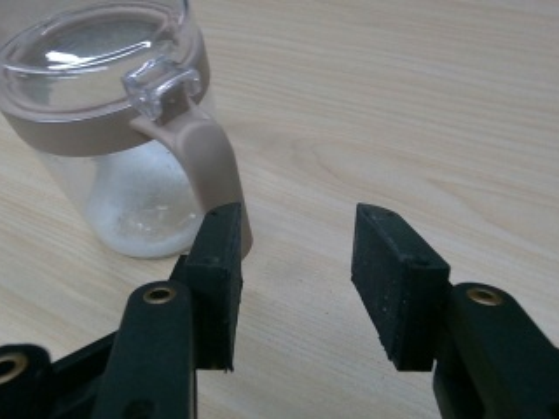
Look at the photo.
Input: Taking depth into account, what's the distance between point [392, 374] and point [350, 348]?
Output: 19 mm
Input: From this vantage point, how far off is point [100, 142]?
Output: 138 mm
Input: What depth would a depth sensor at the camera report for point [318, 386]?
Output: 155 mm
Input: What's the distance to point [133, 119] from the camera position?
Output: 133 mm
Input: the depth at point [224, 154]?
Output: 130 mm
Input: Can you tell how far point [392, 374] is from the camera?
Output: 158 mm
